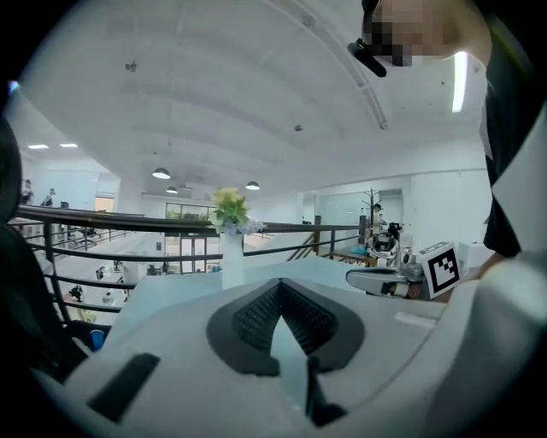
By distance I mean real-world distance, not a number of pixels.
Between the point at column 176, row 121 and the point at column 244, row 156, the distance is 2.5 m.
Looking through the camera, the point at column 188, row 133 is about 3.0 m away.
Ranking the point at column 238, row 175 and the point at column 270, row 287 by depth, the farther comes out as the point at column 238, row 175.
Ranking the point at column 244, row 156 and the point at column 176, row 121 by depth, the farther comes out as the point at column 244, row 156.
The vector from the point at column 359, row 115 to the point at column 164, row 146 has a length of 5.6 m.
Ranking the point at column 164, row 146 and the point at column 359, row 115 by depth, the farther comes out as the point at column 164, row 146.
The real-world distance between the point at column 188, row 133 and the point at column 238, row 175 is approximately 2.7 m.
